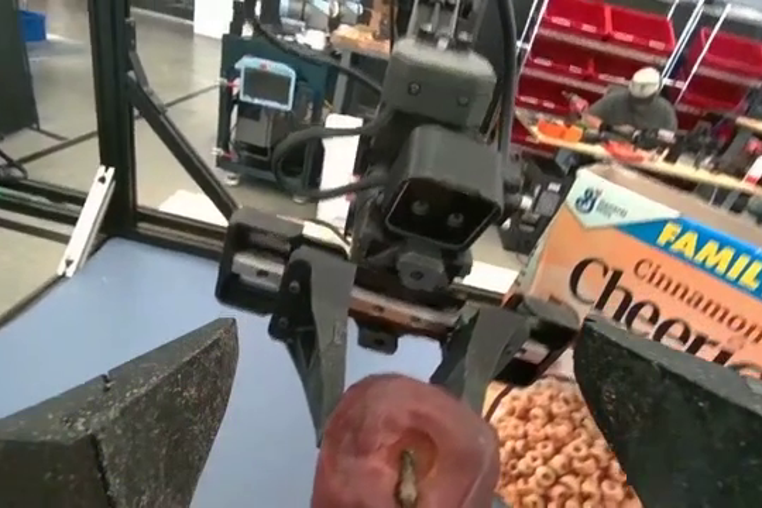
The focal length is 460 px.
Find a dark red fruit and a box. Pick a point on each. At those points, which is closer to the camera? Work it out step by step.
Dark red fruit: pixel (401, 425), depth ~ 13.7 cm
Box: pixel (652, 260), depth ~ 28.4 cm
Depths: 13.7 < 28.4
Answer: dark red fruit
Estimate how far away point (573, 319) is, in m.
0.24
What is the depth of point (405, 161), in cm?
21.1
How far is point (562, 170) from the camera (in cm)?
278.2
